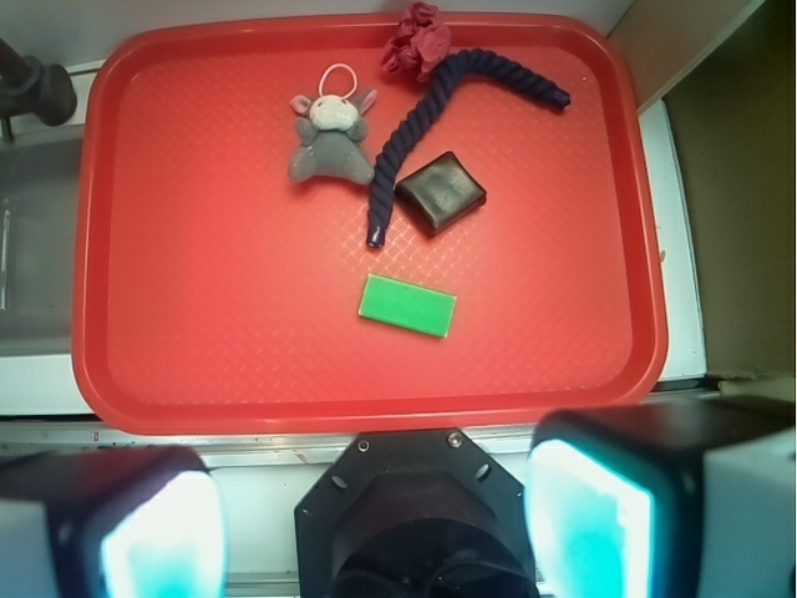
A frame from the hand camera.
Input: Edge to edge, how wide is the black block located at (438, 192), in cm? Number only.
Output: 4.2
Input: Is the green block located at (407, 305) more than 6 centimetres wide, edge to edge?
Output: No
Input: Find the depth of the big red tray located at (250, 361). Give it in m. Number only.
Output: 0.282
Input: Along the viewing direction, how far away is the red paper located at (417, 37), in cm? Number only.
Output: 27.1
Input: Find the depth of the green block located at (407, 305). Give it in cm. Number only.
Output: 27.9
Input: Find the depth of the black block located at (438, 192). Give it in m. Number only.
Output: 0.274
